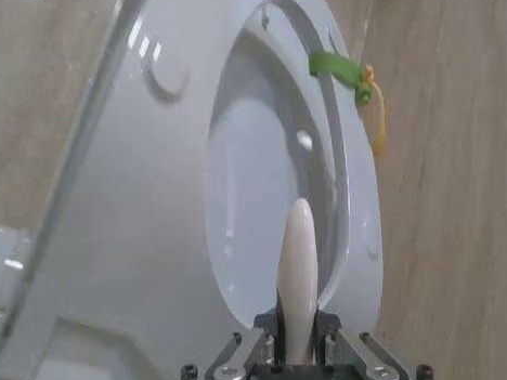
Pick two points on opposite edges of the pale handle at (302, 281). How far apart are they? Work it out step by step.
Actual span: about 2.2 cm
Edge pixels: (277, 281), (317, 281)
Span in pixels = 317 - 277 = 40 px
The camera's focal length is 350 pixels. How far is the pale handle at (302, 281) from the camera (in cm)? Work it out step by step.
Depth = focal length * actual span / span in pixels = 350 * 2.2 / 40 = 19.3 cm
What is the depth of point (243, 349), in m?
0.157
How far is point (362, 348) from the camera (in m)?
0.156
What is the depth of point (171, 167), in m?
0.291
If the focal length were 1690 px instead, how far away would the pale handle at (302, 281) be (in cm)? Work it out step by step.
Depth = focal length * actual span / span in pixels = 1690 * 2.2 / 40 = 93.0 cm
